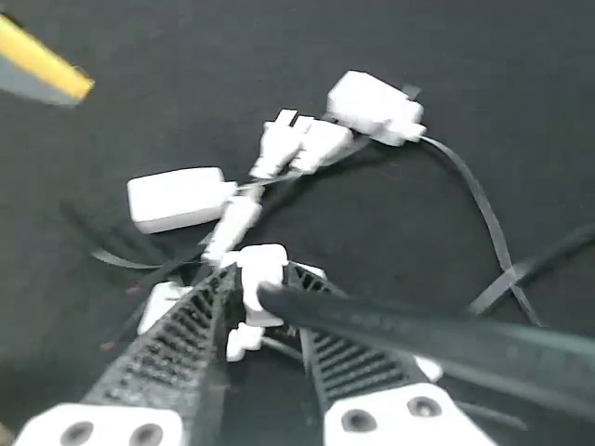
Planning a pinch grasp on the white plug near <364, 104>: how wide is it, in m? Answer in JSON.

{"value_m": 0.034}

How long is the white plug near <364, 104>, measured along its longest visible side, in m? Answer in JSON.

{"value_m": 0.065}

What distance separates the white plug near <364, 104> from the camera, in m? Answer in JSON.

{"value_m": 0.271}

